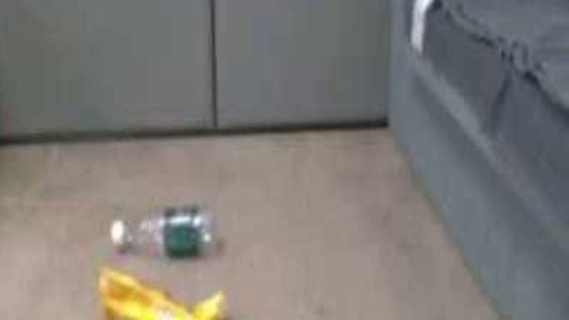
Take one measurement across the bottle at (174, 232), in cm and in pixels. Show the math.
Actual span ≈ 16.9 cm
Edges: (113, 241), (213, 228)
Span in the image = √((213 − 113)² + (241 − 228)²) = 101 px
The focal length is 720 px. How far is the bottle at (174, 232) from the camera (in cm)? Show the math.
Distance = focal length × actual span ÷ span in the image = 720 × 16.9 ÷ 101 = 120.5 cm
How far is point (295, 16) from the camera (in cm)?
160.1
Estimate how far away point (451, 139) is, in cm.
118.5
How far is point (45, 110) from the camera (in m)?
1.638
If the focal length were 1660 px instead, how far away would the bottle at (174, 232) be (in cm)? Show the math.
Distance = focal length × actual span ÷ span in the image = 1660 × 16.9 ÷ 101 = 277.8 cm
